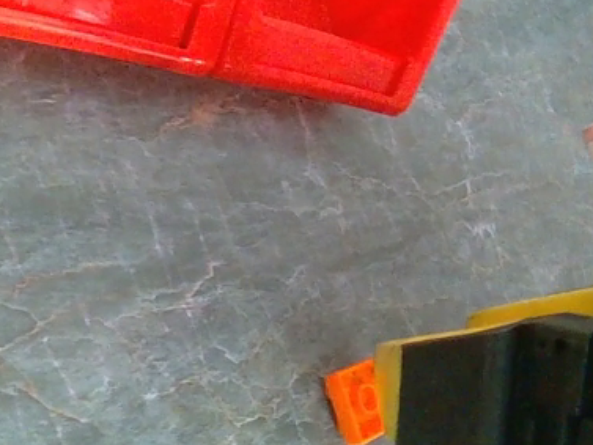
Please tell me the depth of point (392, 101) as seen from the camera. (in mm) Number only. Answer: 322
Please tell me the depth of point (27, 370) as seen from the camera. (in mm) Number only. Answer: 195
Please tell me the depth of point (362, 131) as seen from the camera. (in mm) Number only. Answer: 355
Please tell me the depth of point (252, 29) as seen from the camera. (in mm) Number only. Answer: 253
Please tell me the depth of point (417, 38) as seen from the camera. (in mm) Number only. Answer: 318
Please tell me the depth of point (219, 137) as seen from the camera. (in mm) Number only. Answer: 284
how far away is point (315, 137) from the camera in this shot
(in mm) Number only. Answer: 327
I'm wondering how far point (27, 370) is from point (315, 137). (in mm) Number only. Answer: 188
